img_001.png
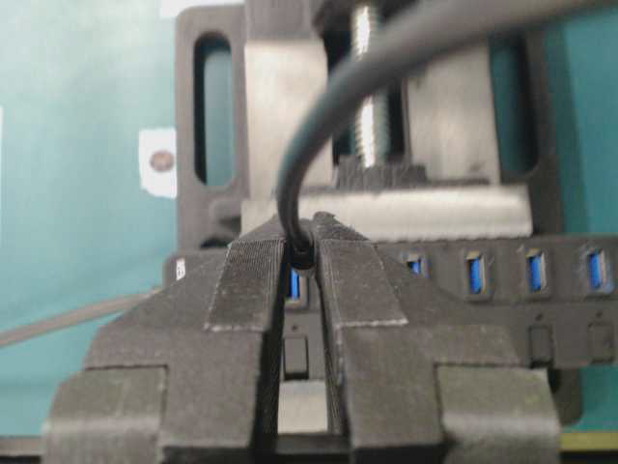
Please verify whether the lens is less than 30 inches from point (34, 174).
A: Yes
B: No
A
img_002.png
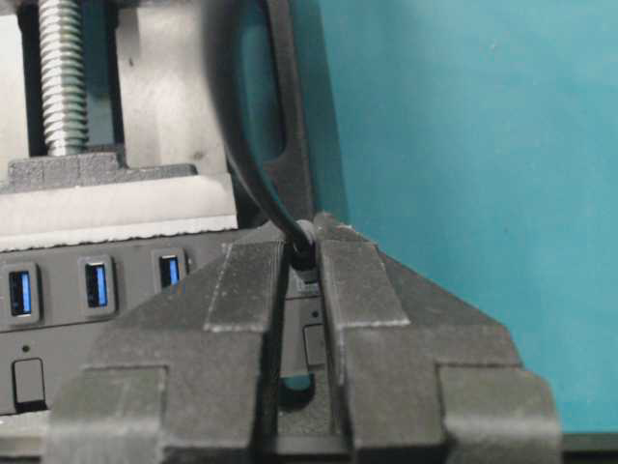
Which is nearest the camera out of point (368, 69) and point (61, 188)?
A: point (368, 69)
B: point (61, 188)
B
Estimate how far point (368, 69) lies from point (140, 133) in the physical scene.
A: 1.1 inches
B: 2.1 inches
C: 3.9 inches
C
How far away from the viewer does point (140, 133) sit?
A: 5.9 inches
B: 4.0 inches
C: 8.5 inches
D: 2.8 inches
C
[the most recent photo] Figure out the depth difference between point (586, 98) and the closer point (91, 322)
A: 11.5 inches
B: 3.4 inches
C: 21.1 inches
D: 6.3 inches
B
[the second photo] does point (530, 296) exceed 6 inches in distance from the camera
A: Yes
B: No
A
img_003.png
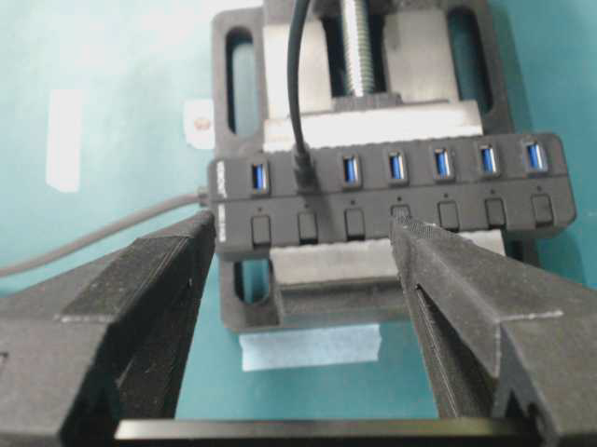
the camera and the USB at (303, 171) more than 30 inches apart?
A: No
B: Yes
A
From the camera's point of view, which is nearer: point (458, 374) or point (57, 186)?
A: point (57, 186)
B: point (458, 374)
B
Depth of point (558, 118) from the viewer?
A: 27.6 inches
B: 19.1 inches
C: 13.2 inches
C
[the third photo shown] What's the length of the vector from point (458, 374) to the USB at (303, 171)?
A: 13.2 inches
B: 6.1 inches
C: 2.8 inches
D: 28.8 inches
B
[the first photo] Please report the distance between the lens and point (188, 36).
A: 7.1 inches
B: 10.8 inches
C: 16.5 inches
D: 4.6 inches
B
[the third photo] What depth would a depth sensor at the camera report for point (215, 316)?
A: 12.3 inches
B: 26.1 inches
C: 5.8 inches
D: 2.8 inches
A
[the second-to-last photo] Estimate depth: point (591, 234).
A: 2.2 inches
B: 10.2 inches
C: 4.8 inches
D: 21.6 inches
B
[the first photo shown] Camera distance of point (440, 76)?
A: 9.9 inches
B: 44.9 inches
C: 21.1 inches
A
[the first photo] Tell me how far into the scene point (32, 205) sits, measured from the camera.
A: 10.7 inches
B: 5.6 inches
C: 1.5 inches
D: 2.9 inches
A
